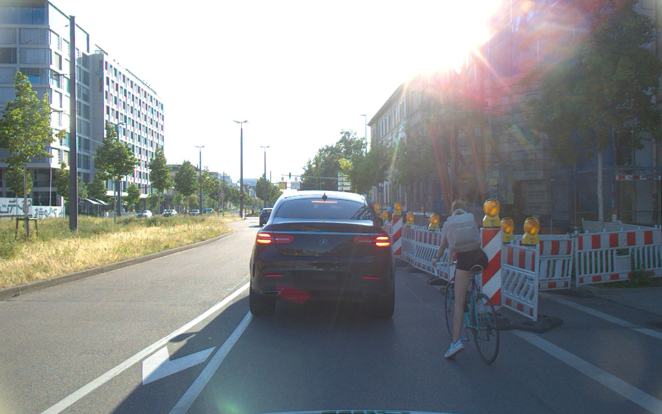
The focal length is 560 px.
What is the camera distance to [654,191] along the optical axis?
1607cm

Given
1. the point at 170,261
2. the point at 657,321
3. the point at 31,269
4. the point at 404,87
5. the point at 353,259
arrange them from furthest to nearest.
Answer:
the point at 404,87, the point at 170,261, the point at 31,269, the point at 657,321, the point at 353,259

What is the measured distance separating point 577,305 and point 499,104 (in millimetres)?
9305

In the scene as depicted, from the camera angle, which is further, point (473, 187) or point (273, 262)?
point (473, 187)

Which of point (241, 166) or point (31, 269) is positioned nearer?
point (31, 269)

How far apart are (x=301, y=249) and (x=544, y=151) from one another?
11.2m

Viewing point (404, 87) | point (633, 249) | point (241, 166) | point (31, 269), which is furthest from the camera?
point (241, 166)

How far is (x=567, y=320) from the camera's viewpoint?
775cm

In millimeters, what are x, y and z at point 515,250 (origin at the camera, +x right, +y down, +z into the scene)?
(2555, 632, 7921)

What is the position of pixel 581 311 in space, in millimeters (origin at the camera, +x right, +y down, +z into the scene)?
(3759, 1578, 8530)

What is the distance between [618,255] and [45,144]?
18922mm

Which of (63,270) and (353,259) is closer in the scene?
(353,259)

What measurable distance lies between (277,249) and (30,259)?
26.2 ft

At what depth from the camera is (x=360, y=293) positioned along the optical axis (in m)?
6.93

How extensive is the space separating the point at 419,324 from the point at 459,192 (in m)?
8.73

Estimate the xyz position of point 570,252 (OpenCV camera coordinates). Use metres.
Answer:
(4.33, 0.86, 10.27)

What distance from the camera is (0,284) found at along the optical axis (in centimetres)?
925

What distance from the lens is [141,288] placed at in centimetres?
1013

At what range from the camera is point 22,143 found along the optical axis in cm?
1973

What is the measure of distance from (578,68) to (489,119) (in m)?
5.52

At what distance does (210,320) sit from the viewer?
7.47m

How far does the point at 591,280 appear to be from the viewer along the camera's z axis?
10.4 m

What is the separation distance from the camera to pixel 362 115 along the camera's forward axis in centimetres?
5508
